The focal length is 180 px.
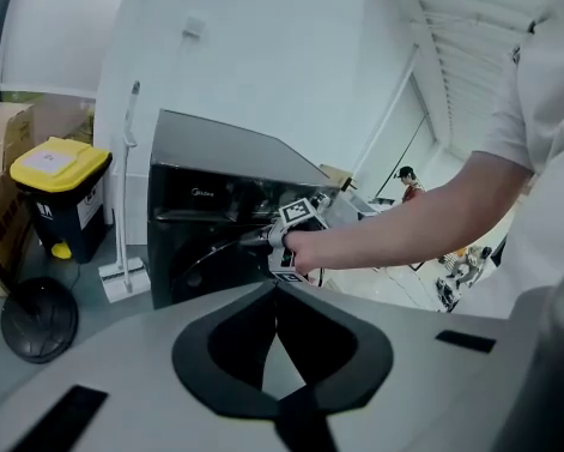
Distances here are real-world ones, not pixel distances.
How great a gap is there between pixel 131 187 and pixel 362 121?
1924 millimetres

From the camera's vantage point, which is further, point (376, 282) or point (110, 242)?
point (376, 282)

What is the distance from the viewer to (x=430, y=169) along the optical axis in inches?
144.48

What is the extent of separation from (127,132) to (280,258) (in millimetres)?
514

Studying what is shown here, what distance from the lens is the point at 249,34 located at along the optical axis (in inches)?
23.80

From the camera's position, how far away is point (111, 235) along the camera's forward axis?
0.882 meters

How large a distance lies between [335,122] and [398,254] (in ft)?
4.792

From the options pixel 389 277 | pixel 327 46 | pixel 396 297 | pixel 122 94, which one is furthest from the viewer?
pixel 389 277

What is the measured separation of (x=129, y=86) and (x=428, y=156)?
543.9cm

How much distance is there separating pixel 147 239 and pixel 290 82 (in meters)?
1.142

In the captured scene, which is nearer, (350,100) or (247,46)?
(247,46)

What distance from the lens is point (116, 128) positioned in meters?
0.601

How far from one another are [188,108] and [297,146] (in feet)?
2.767

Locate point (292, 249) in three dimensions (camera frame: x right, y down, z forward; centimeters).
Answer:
(2.0, 4.5, 33.8)

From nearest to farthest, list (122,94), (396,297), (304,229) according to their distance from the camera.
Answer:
(304,229)
(122,94)
(396,297)

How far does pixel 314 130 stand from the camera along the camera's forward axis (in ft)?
4.221

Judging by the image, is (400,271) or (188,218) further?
(400,271)

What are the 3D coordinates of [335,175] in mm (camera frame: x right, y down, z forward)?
(573, -520, 1814)

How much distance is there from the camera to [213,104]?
0.794 metres

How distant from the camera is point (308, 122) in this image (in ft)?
3.968

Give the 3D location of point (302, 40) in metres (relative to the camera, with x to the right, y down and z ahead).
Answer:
(0.137, -1.093, 0.738)

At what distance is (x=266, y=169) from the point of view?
1.460ft

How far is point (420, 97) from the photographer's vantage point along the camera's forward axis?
1.940m
